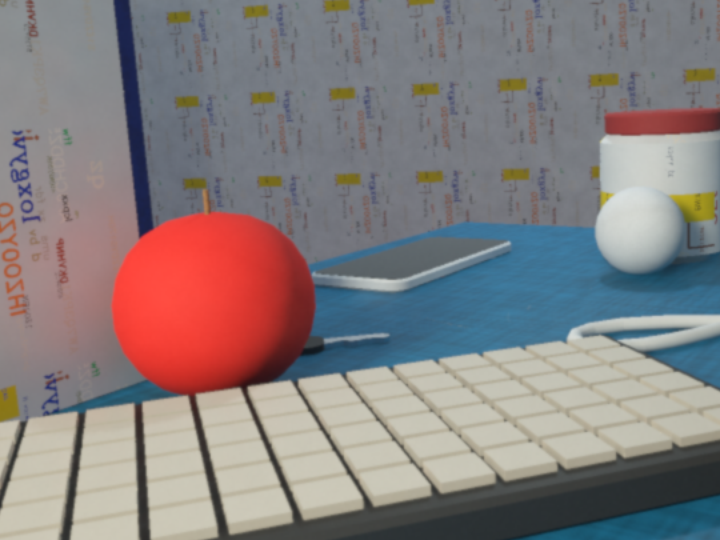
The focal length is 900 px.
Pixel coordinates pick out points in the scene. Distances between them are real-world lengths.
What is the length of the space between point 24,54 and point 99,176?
0.188 ft

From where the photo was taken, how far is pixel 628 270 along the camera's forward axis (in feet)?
1.834

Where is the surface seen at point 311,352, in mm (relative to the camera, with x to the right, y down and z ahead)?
(-23, 40, 441)

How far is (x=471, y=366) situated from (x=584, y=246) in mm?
368

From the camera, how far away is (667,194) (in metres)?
0.583

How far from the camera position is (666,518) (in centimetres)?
25.0

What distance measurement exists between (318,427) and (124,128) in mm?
176

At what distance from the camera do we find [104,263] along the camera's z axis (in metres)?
0.395

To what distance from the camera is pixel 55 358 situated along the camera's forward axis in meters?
0.381

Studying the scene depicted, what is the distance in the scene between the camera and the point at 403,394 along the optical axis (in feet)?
1.053

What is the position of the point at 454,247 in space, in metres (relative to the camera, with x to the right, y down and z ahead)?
(0.071, -0.017, 0.670)

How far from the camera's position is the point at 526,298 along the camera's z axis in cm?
52.8

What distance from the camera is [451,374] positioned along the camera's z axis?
13.67 inches

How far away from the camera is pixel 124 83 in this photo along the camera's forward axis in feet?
8.615

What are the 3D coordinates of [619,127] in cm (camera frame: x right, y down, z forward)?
(17.6, -9.7, 59.9)
